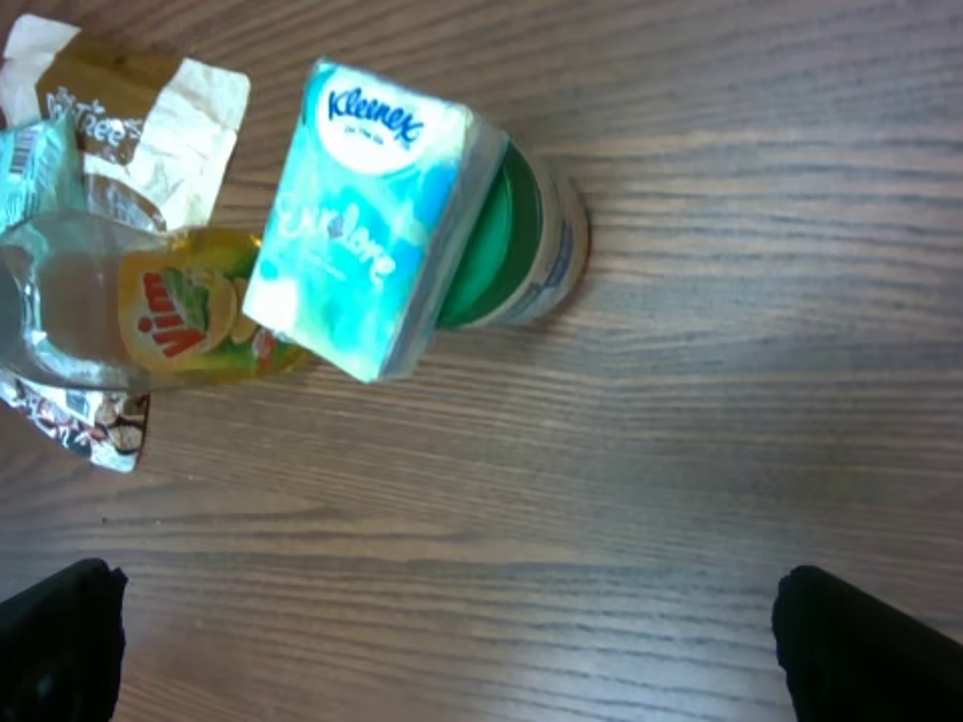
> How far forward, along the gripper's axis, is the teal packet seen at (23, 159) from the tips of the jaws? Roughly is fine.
around 250 millimetres
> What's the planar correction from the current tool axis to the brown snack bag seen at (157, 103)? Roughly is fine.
156 millimetres to the left, 53 millimetres up
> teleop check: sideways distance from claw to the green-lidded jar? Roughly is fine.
16 millimetres to the right
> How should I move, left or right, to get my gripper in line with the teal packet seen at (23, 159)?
left
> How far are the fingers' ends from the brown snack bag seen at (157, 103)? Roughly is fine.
around 320 millimetres
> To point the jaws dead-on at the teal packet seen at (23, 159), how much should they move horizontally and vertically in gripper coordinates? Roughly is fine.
216 millimetres to the left, 29 millimetres up
